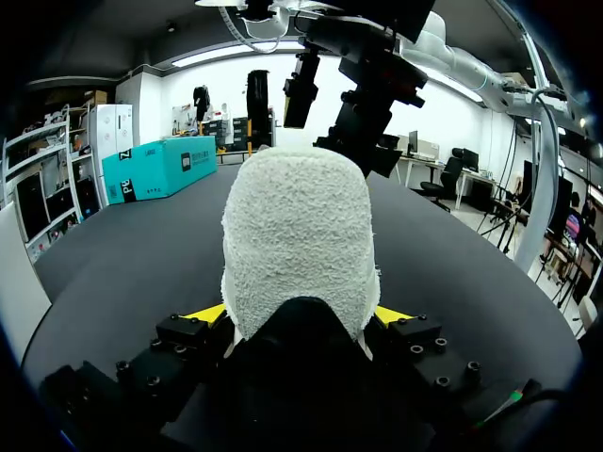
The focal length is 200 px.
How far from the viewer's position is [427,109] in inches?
105.49

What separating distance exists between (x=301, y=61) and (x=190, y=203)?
0.368 metres

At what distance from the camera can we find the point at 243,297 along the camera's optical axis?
2.82 inches

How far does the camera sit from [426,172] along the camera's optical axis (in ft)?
10.119

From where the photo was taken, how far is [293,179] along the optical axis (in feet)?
0.202

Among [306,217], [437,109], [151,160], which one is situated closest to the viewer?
[306,217]

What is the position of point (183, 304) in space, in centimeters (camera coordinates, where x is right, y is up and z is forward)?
(-10.0, -6.4, 14.3)

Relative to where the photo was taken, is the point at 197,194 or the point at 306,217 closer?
the point at 306,217

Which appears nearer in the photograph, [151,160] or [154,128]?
[151,160]

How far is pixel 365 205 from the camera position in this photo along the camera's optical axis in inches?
2.73

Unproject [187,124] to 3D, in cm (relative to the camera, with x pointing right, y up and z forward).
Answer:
(-197.0, 187.9, 274.4)

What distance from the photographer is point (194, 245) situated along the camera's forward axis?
0.233 m

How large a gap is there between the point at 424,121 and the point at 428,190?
5.351ft

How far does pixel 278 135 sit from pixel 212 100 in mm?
1365

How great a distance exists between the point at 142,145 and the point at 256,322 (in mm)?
557

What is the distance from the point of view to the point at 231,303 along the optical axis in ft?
0.256

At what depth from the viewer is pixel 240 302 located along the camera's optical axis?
73 mm

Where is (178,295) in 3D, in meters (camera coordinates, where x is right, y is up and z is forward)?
(-0.111, -0.059, 0.151)

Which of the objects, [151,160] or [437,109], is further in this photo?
[437,109]

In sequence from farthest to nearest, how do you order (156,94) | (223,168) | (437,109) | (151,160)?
1. (437,109)
2. (156,94)
3. (223,168)
4. (151,160)

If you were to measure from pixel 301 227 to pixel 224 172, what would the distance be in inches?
30.00

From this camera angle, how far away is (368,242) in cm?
7.3
